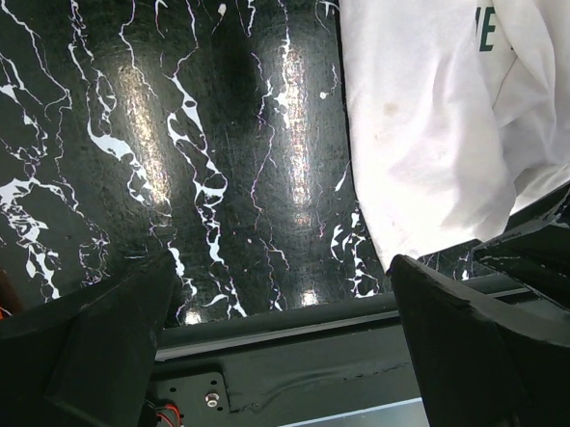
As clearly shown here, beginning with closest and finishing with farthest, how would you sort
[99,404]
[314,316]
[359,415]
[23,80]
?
[99,404] < [23,80] < [314,316] < [359,415]

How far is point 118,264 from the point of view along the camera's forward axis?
0.313m

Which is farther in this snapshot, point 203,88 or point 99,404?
point 203,88

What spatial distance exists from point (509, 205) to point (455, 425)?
24.3cm

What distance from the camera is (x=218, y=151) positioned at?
0.937ft

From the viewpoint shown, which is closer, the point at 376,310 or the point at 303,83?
the point at 303,83

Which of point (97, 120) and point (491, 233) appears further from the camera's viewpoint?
point (491, 233)

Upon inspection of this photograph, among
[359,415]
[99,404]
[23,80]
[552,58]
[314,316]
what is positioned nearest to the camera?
[99,404]

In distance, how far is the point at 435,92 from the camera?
0.920ft

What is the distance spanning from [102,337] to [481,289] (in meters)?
0.396

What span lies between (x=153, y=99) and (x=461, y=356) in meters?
0.247

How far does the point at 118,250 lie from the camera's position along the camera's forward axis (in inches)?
12.10

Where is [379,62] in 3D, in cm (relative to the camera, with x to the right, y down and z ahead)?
(6.8, -10.8, 26.6)

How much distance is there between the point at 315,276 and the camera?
350mm

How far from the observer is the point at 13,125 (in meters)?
0.256

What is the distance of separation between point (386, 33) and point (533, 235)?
168 mm

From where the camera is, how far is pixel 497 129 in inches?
10.78

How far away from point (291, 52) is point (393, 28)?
0.071m

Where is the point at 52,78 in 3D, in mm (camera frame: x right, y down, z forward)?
(-154, -89, 247)

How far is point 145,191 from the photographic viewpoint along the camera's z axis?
290 millimetres

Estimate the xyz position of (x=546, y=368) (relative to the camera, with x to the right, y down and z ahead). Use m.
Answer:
(0.043, 0.026, 0.061)

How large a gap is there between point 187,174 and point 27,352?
23.2 cm

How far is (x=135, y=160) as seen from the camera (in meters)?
0.278
